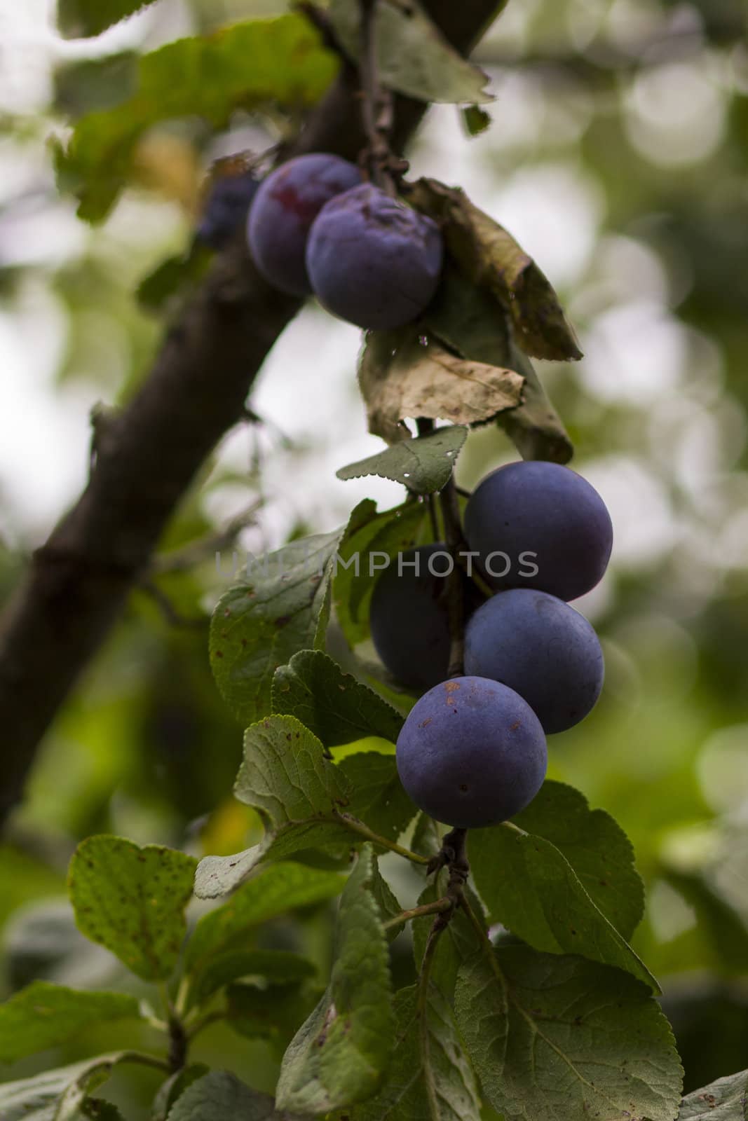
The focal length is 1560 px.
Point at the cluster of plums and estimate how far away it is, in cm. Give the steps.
Position in the image: (501, 649)
Edge pixels: (448, 824), (549, 464)
Size in pixels = √((549 - 448)² + (824 - 464)²) = 374 px
Actual size ≈ 8.9 cm
Distance from the camera = focal length · actual size / size in pixels = 1560 · 8.9 / 374 = 37.1 cm
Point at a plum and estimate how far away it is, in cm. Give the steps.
Position in the image: (471, 752)
Edge pixels: (442, 682), (500, 821)
Size in pixels = √((500 - 442)² + (821 - 682)²) = 151 px
Actual size ≈ 3.3 cm
Distance from the camera = focal length · actual size / size in pixels = 1560 · 3.3 / 151 = 34.1 cm
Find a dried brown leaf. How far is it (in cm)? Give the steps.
Position in the image: (428, 384)
Edge pixels: (359, 378), (521, 394)
Size in pixels = √((521 - 359)² + (394 - 378)²) = 163 px
Actual size ≈ 4.2 cm
Distance from the camera = focal length · actual size / size in pixels = 1560 · 4.2 / 163 = 40.2 cm
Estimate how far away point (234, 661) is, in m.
0.396
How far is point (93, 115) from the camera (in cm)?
58.9
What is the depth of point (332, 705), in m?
0.370
